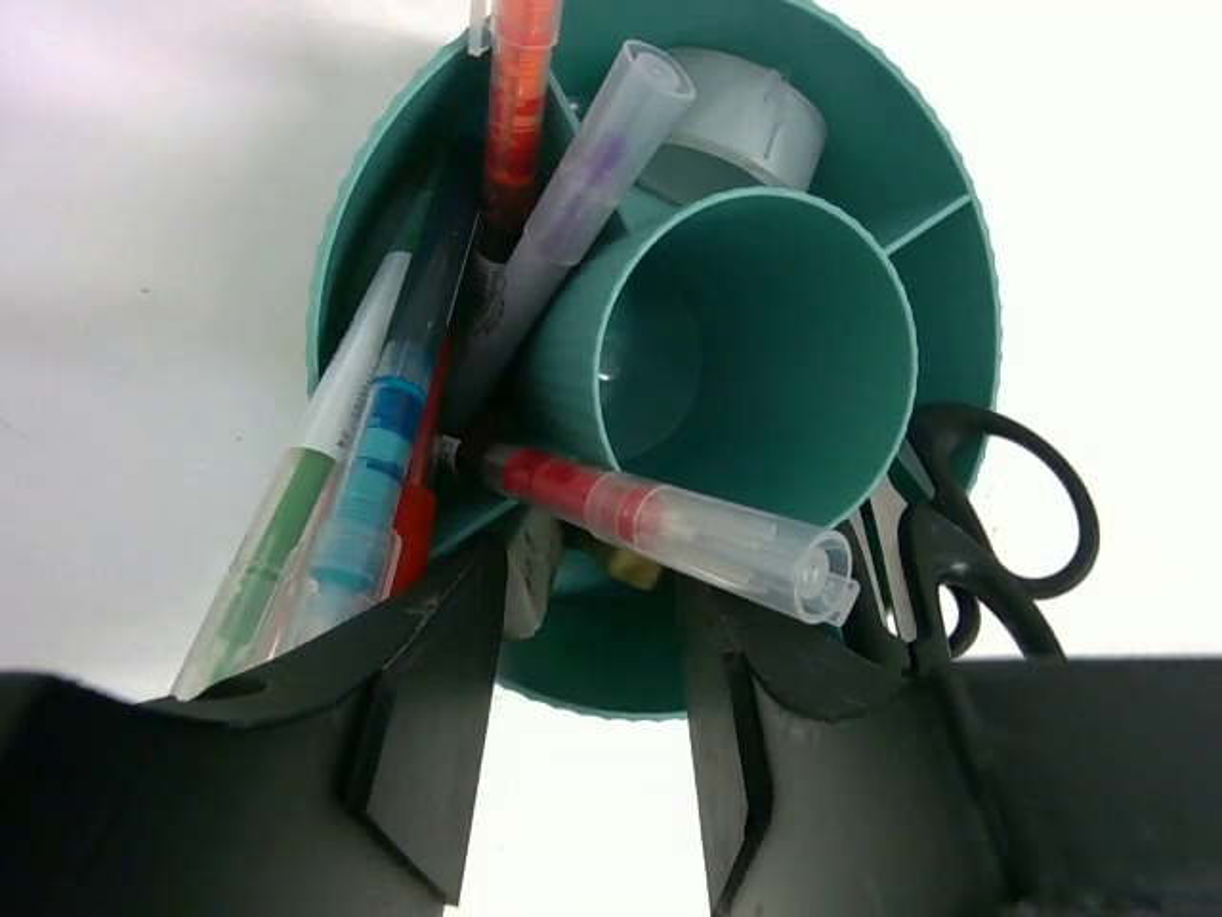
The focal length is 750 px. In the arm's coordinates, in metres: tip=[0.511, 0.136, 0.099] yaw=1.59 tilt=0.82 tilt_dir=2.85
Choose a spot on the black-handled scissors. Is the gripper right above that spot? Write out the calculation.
Black-handled scissors: pixel (927, 543)
Going straight down, the gripper lands at: (563, 532)
Gap right in the picture ≈ 0.066 m
Gap up in the picture ≈ 0.000 m
Picture right, in the arm's axes = (cos(yaw), sin(yaw)) = (cos(1.59), sin(1.59)) = (-0.019, 1.000)
Picture up, in the arm's axes = (-sin(yaw), cos(yaw)) = (-1.000, -0.019)
Move = gap right * picture right + gap up * picture up = 0.066 * (-0.019, 1.000) + 0.000 * (-1.000, -0.019) = (-0.001, 0.066) m
New position = tip + move = (0.511, 0.136) + (-0.001, 0.066) = (0.510, 0.202) m
Length of the move = sqrt((-0.001)^2 + 0.066^2) = 0.066 m
Lined up (within 0.02 m)? 0.066 >= 0.02, so no
